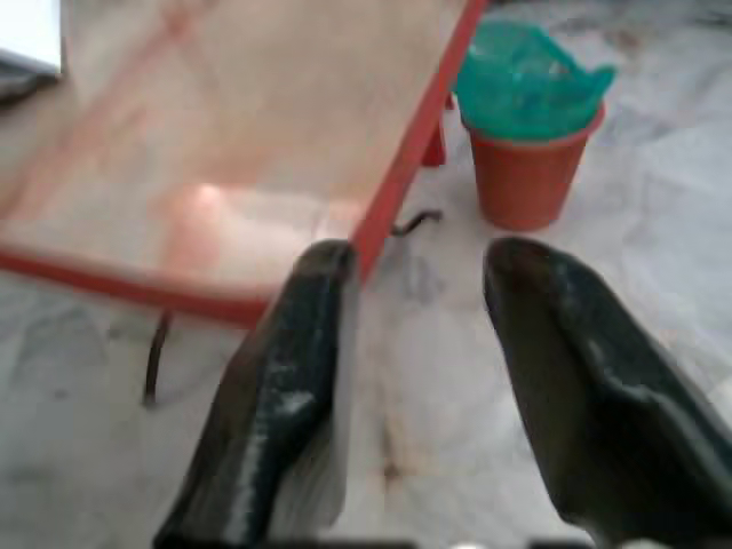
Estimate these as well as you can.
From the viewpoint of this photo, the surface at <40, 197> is 18.3 cm away.
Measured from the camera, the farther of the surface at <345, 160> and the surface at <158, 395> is the surface at <158, 395>.
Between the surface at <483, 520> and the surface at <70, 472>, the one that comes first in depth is the surface at <483, 520>.
